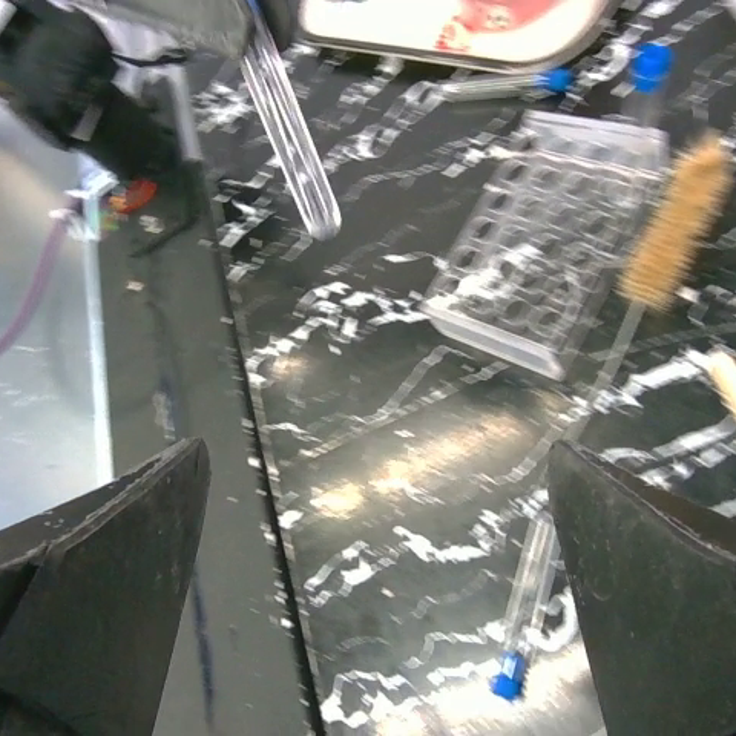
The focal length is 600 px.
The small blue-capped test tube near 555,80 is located 0.317m from the end effector's fingertips.
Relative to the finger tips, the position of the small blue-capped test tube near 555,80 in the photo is higher.
